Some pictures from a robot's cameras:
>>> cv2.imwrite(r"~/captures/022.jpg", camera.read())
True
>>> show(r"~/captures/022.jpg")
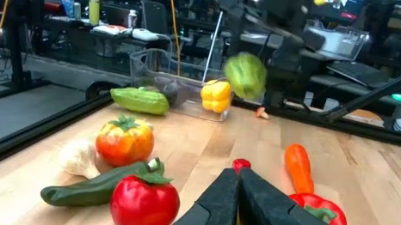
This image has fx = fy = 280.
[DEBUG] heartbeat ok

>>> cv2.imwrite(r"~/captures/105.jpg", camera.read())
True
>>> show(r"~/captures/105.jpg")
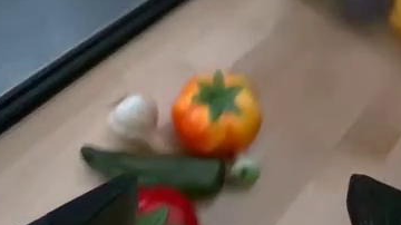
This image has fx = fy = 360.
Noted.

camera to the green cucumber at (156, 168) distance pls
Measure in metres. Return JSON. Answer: {"result_m": 0.30}
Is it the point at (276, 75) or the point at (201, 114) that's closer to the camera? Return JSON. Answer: {"result": "point at (201, 114)"}
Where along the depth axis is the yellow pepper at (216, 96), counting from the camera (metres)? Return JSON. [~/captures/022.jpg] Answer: {"result_m": 0.62}
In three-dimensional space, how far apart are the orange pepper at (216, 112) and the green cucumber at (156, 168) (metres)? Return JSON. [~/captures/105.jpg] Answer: {"result_m": 0.07}
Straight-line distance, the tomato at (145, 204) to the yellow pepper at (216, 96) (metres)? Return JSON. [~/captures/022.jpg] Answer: {"result_m": 0.38}
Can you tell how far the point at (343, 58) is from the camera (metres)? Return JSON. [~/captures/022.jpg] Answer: {"result_m": 1.21}
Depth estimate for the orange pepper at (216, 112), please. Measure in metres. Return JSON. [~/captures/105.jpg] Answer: {"result_m": 0.30}
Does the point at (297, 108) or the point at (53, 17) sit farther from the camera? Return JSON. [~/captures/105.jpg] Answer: {"result": "point at (53, 17)"}
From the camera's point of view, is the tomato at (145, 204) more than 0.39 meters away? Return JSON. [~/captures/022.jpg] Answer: {"result": false}
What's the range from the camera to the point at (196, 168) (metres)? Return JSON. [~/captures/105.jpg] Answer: {"result_m": 0.30}
